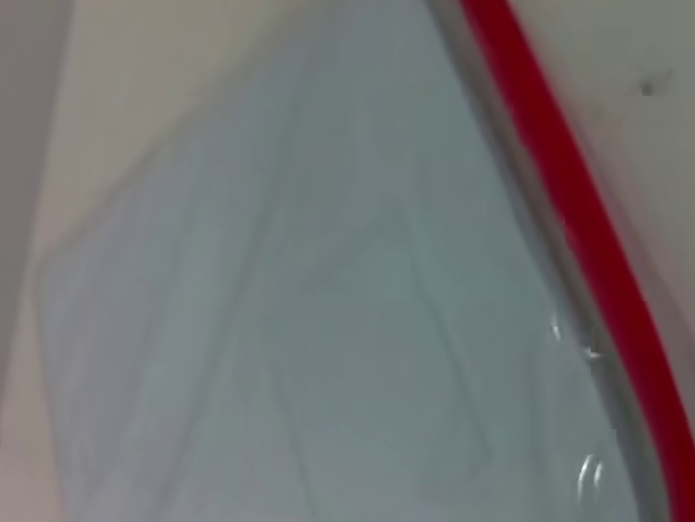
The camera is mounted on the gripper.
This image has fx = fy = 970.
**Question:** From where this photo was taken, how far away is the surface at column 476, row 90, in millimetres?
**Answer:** approx. 307 millimetres

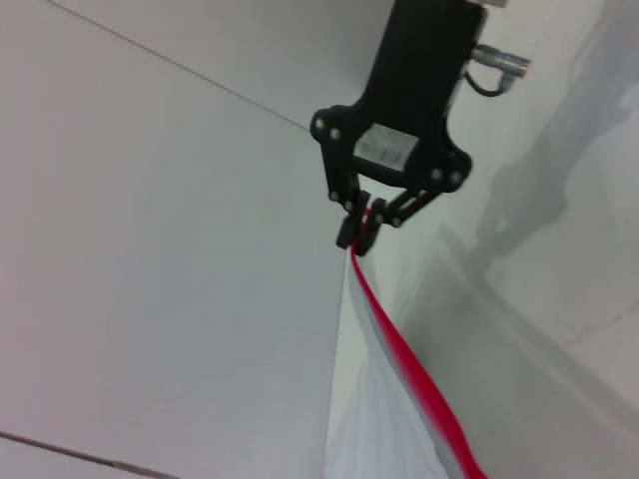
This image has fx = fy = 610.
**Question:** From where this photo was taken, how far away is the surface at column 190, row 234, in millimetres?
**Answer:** approx. 572 millimetres

